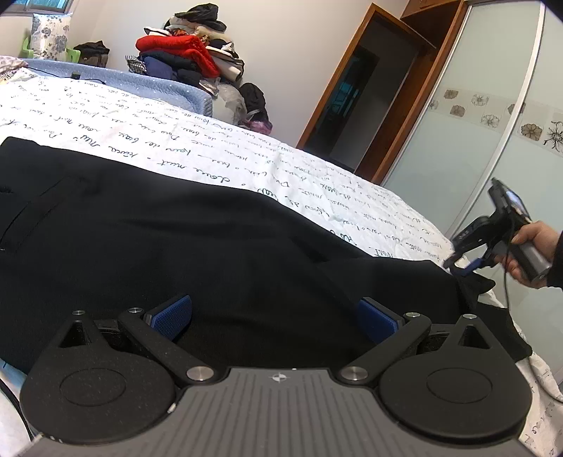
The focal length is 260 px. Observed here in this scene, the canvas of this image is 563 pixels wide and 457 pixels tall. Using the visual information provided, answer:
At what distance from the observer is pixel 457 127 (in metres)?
1.04

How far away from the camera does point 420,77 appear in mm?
1890

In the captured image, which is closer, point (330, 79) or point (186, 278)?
point (186, 278)

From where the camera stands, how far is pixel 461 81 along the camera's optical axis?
101.9cm

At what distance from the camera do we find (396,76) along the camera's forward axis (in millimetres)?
2738

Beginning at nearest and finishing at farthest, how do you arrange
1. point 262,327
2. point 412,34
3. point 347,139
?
1. point 262,327
2. point 412,34
3. point 347,139

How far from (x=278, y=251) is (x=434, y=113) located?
5.085ft

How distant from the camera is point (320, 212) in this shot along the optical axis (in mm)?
368

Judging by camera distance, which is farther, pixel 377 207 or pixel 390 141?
pixel 390 141

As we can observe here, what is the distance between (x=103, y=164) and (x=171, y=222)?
9.7cm

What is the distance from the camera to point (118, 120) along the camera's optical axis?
34.6 centimetres

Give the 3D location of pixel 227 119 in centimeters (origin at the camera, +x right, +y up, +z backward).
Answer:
(-38.5, 88.5, -182.4)

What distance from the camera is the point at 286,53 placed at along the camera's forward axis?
197.2cm

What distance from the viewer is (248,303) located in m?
0.17

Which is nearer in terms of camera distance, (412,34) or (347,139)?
(412,34)

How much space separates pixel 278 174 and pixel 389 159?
1360 millimetres

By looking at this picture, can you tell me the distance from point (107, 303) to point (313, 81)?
2553 millimetres

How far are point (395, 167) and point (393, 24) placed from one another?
180.0cm

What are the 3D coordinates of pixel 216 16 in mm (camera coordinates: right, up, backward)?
(-498, 1762, -1507)

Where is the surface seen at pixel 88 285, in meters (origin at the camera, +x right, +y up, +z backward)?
(-0.107, -0.028, -0.118)

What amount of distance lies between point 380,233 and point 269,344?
32.2cm

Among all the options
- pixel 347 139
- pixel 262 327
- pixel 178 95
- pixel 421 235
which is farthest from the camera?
pixel 347 139

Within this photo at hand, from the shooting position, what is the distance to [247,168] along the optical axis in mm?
390
